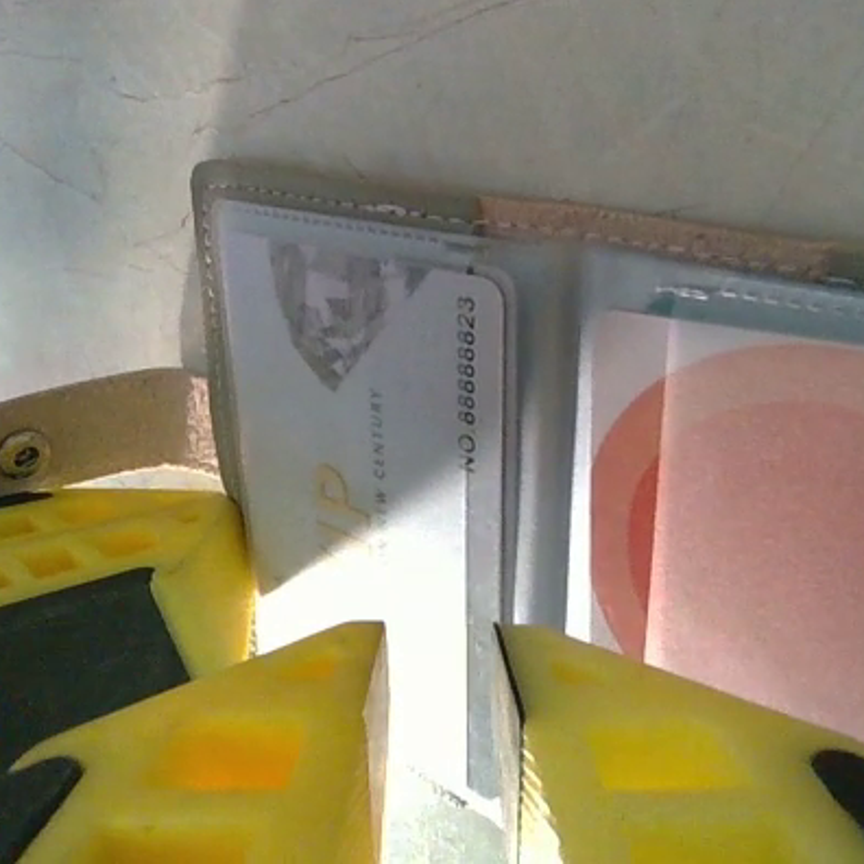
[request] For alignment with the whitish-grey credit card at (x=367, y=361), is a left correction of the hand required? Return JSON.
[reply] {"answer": true}
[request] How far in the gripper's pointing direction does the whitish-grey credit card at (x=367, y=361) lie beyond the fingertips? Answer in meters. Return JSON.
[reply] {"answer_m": 0.049}
